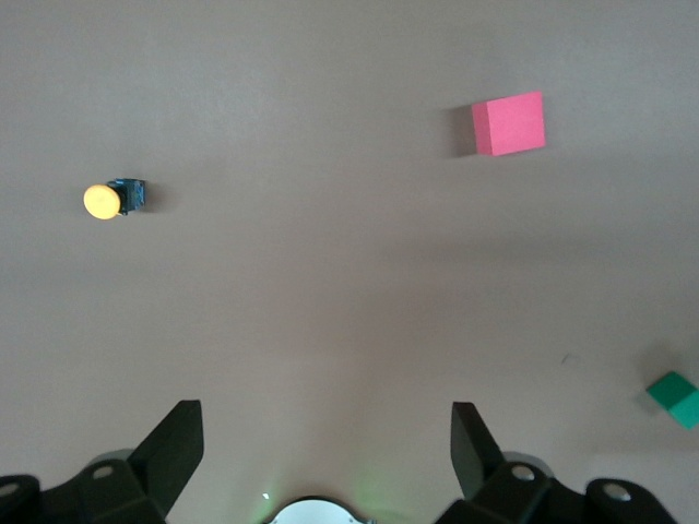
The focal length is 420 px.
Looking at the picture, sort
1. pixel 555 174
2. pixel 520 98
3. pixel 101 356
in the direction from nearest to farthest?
pixel 520 98, pixel 555 174, pixel 101 356

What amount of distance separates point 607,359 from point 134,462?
673 millimetres

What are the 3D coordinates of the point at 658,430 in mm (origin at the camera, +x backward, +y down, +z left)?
(-662, 259, -481)

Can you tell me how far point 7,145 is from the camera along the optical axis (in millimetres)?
521

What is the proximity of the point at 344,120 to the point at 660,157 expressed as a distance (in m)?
0.400

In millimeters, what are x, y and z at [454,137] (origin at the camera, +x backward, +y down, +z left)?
(-521, -160, -126)

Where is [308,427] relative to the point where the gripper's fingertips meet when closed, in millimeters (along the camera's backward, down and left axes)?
(-492, 188, 59)

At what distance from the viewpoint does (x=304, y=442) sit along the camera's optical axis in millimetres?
665

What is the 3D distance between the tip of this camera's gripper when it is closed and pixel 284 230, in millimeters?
416

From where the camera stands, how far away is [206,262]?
0.571m

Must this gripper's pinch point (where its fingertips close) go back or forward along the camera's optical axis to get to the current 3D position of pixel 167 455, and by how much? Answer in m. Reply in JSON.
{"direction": "back", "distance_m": 0.040}

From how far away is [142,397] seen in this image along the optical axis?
2.092ft

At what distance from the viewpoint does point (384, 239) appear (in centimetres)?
56.2

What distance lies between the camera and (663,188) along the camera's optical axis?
1.776 feet

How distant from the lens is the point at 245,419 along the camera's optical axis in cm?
65.1

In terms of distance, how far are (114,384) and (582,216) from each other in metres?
0.708

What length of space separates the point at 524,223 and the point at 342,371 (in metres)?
0.329

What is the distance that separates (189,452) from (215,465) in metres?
0.618

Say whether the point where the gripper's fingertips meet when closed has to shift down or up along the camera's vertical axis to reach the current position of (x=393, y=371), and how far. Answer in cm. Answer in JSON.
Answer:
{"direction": "down", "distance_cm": 9.3}

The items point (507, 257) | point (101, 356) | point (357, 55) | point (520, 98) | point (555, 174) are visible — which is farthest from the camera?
point (101, 356)

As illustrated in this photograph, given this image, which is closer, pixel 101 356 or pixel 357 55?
pixel 357 55

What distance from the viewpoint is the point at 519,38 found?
0.486 m

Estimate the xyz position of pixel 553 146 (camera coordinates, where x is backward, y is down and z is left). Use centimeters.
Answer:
(-52.5, -15.0, -25.0)

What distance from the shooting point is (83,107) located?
0.508 meters

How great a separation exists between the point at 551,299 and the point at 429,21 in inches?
15.50

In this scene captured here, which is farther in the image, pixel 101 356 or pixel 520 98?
pixel 101 356

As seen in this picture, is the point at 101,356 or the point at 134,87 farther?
the point at 101,356
